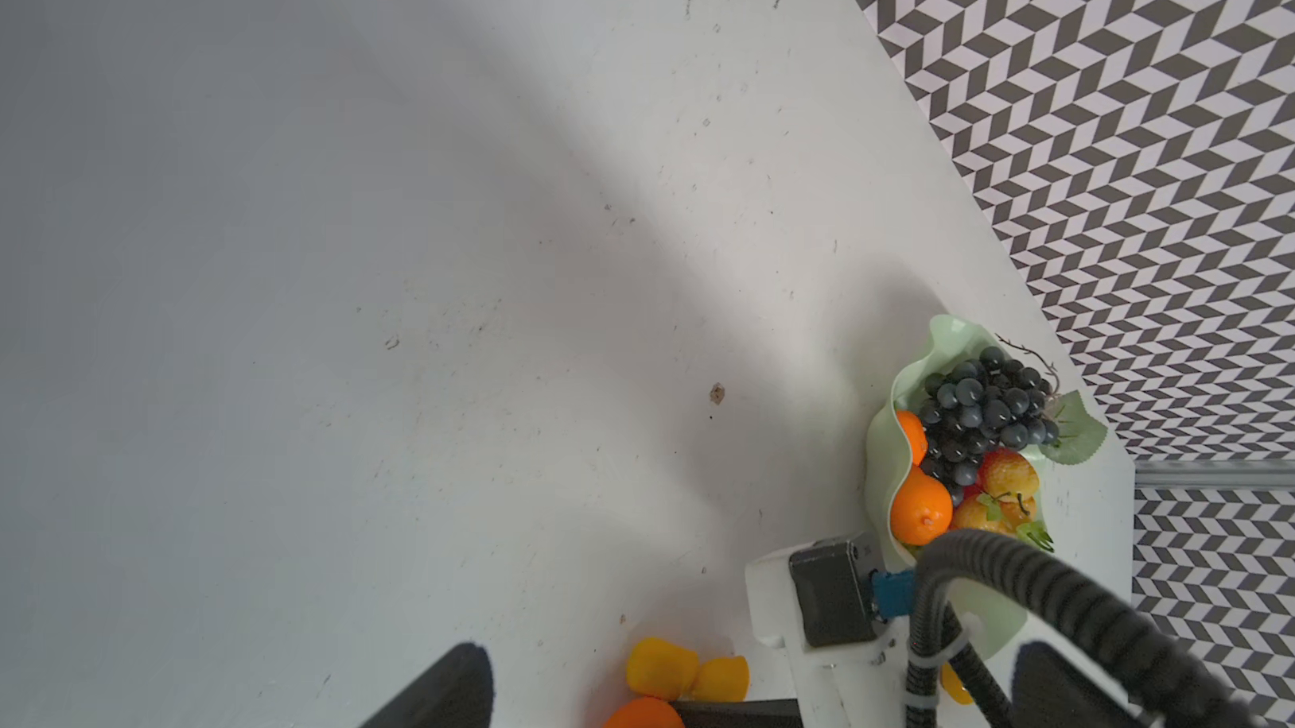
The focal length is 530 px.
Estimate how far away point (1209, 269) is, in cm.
56.3
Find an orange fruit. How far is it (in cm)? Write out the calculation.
Position in the image: (923, 502)
Endpoints: (903, 542), (938, 482)
Size in the image = √((938 − 903)² + (542 − 482)²) = 69 px
True size ≈ 4.2 cm
Distance from the camera = focal length × true size / size in the image = 530 × 4.2 / 69 = 32.3 cm
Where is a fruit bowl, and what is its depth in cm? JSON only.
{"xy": [961, 339], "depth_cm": 40.6}
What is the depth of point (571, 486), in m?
0.256
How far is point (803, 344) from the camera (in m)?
0.373
